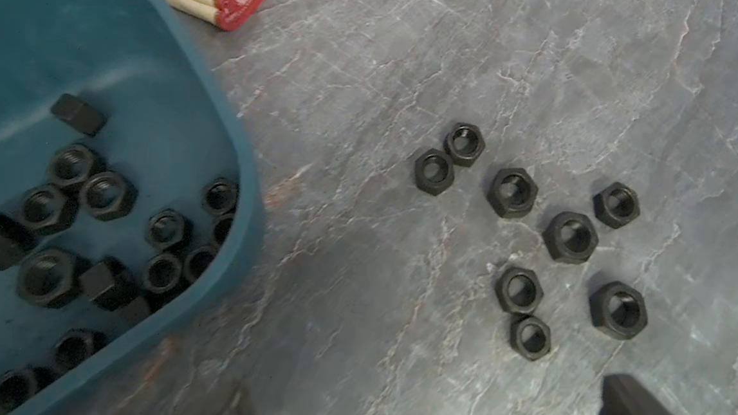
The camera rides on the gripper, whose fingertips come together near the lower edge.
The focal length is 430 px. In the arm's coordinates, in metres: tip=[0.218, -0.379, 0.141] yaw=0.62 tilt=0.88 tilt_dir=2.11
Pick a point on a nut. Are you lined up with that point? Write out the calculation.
Nut: pixel (616, 304)
Going straight down, the gripper lands at: (396, 370)
Gap right in the picture ≈ 0.114 m
Gap up in the picture ≈ 0.029 m
Picture right, in the arm's axes = (cos(yaw), sin(yaw)) = (cos(0.62), sin(0.62)) = (0.814, 0.581)
Picture up, in the arm's axes = (-sin(yaw), cos(yaw)) = (-0.581, 0.814)
Move = gap right * picture right + gap up * picture up = 0.114 * (0.814, 0.581) + 0.029 * (-0.581, 0.814) = (0.076, 0.090) m
Target = tip + move = (0.218, -0.379) + (0.076, 0.090) = (0.294, -0.289) m
Distance to move = sqrt(0.076^2 + 0.090^2) = 0.118 m
Lined up (within 0.02 m)? 0.118 >= 0.02, so no
